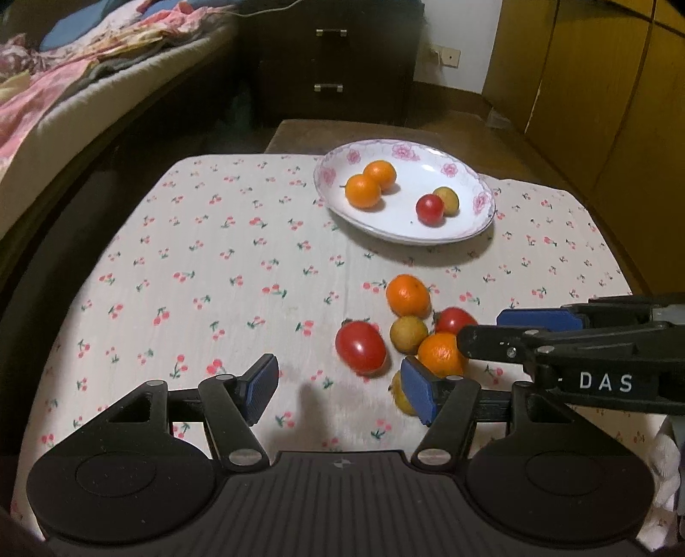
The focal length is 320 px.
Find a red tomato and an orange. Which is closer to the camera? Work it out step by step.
Red tomato: pixel (360, 347), depth ≈ 19.5 cm
Orange: pixel (407, 296), depth ≈ 22.7 cm
Compare the depths: 19.5 < 22.7
Closer to the camera: red tomato
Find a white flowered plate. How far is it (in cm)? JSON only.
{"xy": [424, 169], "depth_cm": 35.9}
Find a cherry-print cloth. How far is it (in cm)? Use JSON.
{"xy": [231, 264], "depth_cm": 26.2}
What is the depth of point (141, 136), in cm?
36.2
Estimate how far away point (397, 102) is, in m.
0.947
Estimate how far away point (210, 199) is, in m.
0.320
